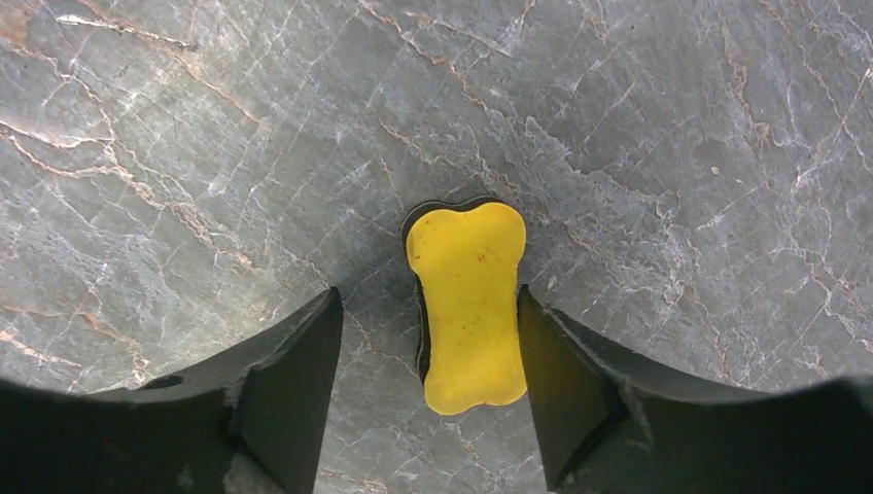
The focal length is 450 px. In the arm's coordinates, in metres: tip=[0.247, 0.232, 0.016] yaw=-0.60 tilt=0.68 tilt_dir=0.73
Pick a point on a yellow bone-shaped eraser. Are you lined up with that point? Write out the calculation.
Yellow bone-shaped eraser: at (467, 303)
Spot straight below the gripper: (429, 298)
Error right in the image ≈ 0.011 m
Error up in the image ≈ 0.002 m
Image right, in the arm's axes = (cos(yaw), sin(yaw)) = (cos(-0.60), sin(-0.60)) = (0.825, -0.565)
Image up, in the arm's axes = (-sin(yaw), cos(yaw)) = (0.565, 0.825)
Move = error right × image right + error up × image up = 0.011 × (0.825, -0.565) + 0.002 × (0.565, 0.825) = (0.010, -0.005) m
Goal = tip + move = (0.247, 0.232) + (0.010, -0.005) = (0.257, 0.227) m
Length of the move = √(0.010² + (-0.005)²) = 0.011 m
Lined up (within 0.02 m)? 0.011 < 0.02, so yes
